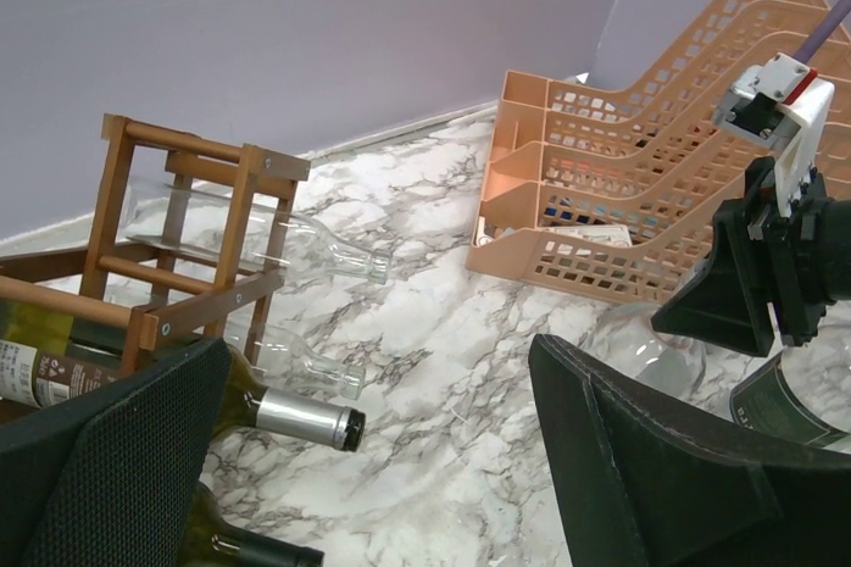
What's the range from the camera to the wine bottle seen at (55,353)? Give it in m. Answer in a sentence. In camera coordinates, the wine bottle seen at (55,353) has a depth of 0.337 m.
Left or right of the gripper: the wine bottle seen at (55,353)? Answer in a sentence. For alignment with the wine bottle seen at (55,353), the direction of travel is left.
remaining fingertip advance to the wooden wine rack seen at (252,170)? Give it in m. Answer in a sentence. Moving straight along its axis, the tool tip reaches the level of the wooden wine rack after 0.232 m.
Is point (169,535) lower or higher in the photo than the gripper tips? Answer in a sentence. In the photo, point (169,535) appears lower than the gripper tips.
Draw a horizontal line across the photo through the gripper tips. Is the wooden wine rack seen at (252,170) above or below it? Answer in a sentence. In the photo, the wooden wine rack seen at (252,170) is above the gripper tips.
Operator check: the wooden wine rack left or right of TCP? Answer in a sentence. To bring the tool in line with the wooden wine rack, nudge it left.
